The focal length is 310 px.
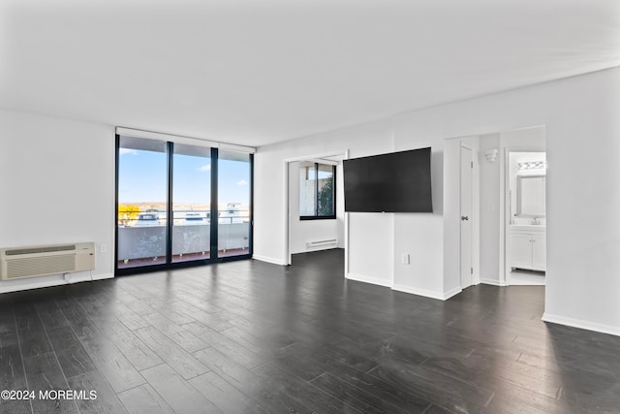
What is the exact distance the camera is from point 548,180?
329 cm

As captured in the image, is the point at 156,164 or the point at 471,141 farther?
the point at 156,164

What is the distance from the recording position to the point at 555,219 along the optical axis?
10.7 ft

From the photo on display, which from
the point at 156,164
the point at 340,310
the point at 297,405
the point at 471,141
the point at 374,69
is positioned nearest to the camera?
the point at 297,405

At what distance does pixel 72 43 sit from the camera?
2545mm

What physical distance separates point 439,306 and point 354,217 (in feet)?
6.33

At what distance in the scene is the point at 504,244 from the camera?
4793mm

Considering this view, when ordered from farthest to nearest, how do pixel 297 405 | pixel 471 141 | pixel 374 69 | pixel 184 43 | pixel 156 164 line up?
pixel 156 164 > pixel 471 141 > pixel 374 69 > pixel 184 43 > pixel 297 405

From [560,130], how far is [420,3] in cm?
227

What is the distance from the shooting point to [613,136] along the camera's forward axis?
2.96 metres

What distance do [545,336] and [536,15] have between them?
270 centimetres

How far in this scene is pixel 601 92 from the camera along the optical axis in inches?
119

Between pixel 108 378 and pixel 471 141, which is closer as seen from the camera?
pixel 108 378

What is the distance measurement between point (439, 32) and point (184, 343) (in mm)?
3264

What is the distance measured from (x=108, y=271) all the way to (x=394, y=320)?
15.0 ft

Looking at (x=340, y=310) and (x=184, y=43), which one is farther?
(x=340, y=310)

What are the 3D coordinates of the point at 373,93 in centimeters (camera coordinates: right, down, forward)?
(74, -133, 369)

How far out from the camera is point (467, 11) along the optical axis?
6.89 feet

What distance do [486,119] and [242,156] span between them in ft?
16.0

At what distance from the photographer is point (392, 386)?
2.09m

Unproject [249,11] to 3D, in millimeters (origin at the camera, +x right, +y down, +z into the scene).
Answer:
(-405, -1310, 2105)

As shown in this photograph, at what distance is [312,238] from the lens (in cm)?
826

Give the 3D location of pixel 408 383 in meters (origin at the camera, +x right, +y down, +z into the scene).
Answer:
(0.66, 1.19, 2.12)
